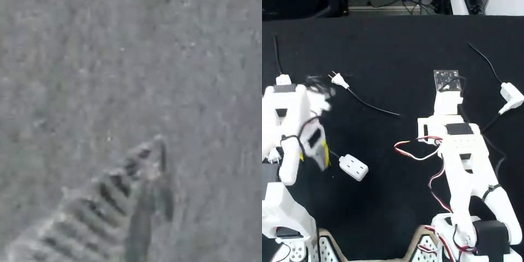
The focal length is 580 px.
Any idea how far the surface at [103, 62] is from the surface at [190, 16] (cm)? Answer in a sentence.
Measured point to point, the surface at [103, 62] and the surface at [190, 16] are 2.8 cm apart.

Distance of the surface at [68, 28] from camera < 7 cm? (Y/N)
N

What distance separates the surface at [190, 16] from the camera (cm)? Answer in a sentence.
The camera sees the surface at [190, 16] at a depth of 16.0 cm.

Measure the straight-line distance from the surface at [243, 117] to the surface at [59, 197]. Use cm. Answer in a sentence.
A straight line from the surface at [243, 117] to the surface at [59, 197] would be 5.7 cm long.

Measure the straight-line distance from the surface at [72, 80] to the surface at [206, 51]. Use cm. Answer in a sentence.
The distance of the surface at [72, 80] from the surface at [206, 51] is about 3.9 cm.

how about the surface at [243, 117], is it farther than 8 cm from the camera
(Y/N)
Y

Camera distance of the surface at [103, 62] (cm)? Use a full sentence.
The distance from the camera to the surface at [103, 62] comes out to 16.7 cm.

